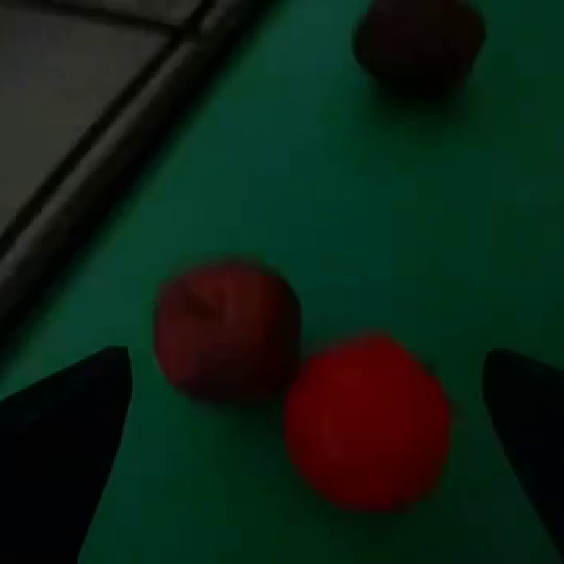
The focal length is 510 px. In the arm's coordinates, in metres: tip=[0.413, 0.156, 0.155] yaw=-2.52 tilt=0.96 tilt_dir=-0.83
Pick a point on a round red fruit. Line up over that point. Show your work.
Round red fruit: at (368, 422)
Where the gripper would land: (342, 481)
Gap right in the image ≈ 0.012 m
Gap up in the image ≈ 0.016 m
Image right, in the arm's axes = (cos(yaw), sin(yaw)) = (cos(-2.52), sin(-2.52)) = (-0.813, -0.582)
Image up, in the arm's axes = (-sin(yaw), cos(yaw)) = (0.582, -0.813)
Move = gap right * image right + gap up * image up = 0.012 * (-0.813, -0.582) + 0.016 * (0.582, -0.813) = (0.000, -0.020) m
Target = tip + move = (0.413, 0.156) + (0.000, -0.020) = (0.413, 0.136) m
Distance to move = sqrt(0.000^2 + (-0.020)^2) = 0.02000 m
Lined up already (within 0.02 m)? 0.02000 >= 0.02, so no
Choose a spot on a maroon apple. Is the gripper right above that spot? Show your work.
Maroon apple: at (227, 328)
Where the gripper would land: (342, 481)
Gap right in the image ≈ -0.040 m
Gap up in the image ≈ 0.053 m
Image right, in the arm's axes = (cos(yaw), sin(yaw)) = (cos(-2.52), sin(-2.52)) = (-0.813, -0.582)
Image up, in the arm's axes = (-sin(yaw), cos(yaw)) = (0.582, -0.813)
Move = gap right * image right + gap up * image up = -0.040 * (-0.813, -0.582) + 0.053 * (0.582, -0.813) = (0.063, -0.020) m
Target = tip + move = (0.413, 0.156) + (0.063, -0.020) = (0.476, 0.136) m
Distance to move = sqrt(0.063^2 + (-0.020)^2) = 0.066 m
Lined up (within 0.02 m)? 0.066 >= 0.02, so no
